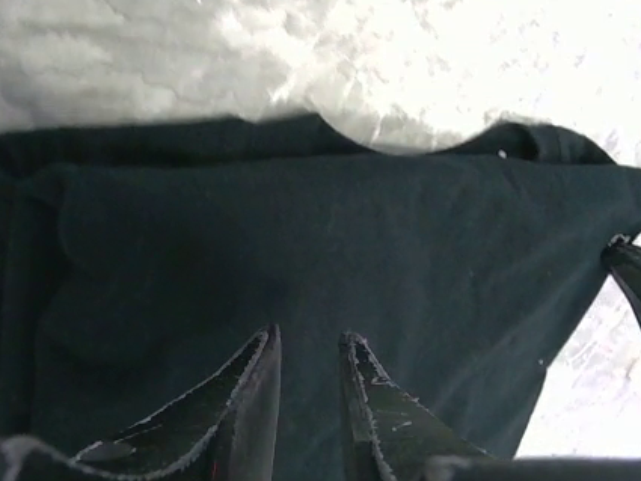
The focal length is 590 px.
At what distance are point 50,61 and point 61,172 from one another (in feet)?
0.081

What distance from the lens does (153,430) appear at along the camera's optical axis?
8.3cm

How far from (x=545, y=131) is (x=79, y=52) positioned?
207mm

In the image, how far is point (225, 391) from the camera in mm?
99

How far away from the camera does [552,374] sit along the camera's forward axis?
445mm

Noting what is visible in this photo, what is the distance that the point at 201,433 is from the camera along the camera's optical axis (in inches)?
3.19

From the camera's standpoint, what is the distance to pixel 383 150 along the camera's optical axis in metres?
0.215

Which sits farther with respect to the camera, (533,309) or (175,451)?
(533,309)

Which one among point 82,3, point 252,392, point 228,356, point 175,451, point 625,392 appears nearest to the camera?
point 175,451

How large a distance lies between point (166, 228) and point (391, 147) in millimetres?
98

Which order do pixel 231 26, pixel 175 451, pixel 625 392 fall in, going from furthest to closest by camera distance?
pixel 625 392, pixel 231 26, pixel 175 451

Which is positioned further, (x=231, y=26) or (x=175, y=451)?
(x=231, y=26)

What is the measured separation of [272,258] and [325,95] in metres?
0.054

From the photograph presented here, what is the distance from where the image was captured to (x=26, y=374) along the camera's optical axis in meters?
0.145

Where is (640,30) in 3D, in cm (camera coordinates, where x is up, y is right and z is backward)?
(10.8, 16.5, -30.5)

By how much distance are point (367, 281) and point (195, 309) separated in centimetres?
6.5

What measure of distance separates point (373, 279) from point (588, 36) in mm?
166

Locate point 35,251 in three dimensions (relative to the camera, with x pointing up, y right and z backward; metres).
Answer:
(-0.003, -0.065, -0.135)

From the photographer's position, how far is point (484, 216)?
0.238m

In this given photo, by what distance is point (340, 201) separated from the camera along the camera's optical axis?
0.606ft

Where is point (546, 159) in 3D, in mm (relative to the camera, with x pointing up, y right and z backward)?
(37, 105, -273)

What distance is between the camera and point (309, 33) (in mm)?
173

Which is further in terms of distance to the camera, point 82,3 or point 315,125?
point 315,125
